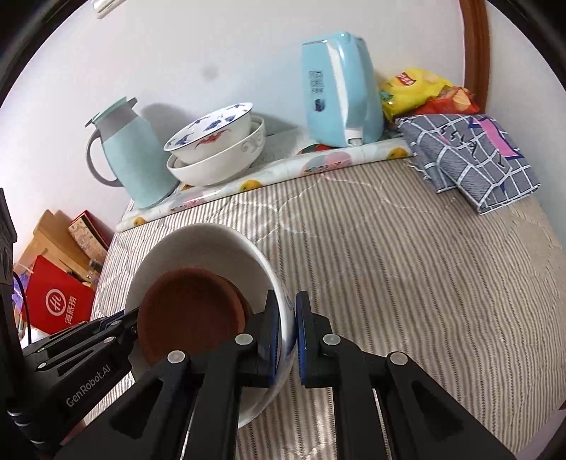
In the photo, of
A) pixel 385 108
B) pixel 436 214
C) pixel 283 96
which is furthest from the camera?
pixel 283 96

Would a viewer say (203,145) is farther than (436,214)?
Yes

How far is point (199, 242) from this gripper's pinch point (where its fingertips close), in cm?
6.9

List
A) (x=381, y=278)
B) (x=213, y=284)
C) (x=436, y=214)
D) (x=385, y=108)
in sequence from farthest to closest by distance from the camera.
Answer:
(x=385, y=108) > (x=436, y=214) > (x=381, y=278) > (x=213, y=284)

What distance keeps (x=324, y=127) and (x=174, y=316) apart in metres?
0.353

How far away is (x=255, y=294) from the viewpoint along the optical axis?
0.411ft

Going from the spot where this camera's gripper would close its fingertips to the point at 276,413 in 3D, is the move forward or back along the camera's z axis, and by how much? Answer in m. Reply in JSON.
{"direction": "forward", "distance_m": 0.032}

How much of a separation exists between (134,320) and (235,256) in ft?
0.278

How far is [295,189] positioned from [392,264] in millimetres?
180

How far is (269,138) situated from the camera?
1.453 feet

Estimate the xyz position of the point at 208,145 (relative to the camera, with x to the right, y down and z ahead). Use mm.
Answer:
(-122, -147, 296)

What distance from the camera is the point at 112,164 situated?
310 mm

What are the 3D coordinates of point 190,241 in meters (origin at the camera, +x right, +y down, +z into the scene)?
(-0.065, 0.000, 0.136)

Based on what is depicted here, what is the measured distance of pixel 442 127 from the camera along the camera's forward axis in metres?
0.251

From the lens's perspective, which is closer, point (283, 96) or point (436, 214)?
point (436, 214)

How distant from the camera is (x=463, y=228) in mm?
221

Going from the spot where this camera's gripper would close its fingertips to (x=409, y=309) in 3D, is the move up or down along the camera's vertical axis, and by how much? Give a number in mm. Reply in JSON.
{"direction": "down", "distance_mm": 34}

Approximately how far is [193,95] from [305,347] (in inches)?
19.79

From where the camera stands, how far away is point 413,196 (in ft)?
0.886

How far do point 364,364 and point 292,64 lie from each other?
0.493 meters

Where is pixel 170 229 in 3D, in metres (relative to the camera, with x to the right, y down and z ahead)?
(-0.209, -0.021, 0.349)

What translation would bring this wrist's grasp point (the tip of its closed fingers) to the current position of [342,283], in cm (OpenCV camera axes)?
(5.8, 0.9, 9.7)

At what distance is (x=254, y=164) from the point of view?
39.2 centimetres

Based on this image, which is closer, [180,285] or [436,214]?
[180,285]

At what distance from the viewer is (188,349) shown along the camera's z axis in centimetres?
11.3

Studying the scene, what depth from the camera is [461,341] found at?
15.3 cm

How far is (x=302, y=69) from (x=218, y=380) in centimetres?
41.5
